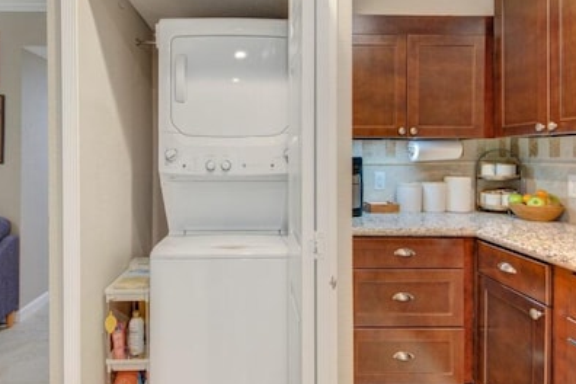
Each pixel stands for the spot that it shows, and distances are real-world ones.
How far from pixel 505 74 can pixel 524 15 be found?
1.04 feet

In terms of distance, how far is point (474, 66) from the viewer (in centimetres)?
256

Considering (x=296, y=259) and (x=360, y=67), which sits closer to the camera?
(x=296, y=259)

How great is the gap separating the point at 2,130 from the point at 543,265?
3.46 m

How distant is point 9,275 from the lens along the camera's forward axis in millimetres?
3071

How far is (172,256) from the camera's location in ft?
5.90

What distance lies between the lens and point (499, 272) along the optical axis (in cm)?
209

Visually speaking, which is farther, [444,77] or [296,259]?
[444,77]

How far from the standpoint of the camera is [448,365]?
2371 mm

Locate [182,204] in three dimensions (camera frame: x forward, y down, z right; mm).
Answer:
(2134, 58, -528)

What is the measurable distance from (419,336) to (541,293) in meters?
0.70

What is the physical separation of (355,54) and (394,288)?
4.24 feet

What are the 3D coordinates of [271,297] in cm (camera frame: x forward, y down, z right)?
(185, 43, -8)

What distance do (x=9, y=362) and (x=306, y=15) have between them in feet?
9.32

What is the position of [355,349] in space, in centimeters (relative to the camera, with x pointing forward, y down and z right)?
(232, 78, 33)

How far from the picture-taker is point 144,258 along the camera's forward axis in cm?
245

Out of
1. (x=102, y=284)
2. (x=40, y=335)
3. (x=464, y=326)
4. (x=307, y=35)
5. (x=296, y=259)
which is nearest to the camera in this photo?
(x=307, y=35)

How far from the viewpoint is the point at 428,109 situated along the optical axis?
2569 mm

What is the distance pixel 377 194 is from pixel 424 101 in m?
0.65

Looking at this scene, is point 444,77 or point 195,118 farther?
point 444,77

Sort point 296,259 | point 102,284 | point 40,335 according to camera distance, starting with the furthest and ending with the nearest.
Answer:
point 40,335 → point 102,284 → point 296,259

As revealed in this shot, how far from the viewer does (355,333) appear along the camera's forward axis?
2304 millimetres

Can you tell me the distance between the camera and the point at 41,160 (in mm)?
3543
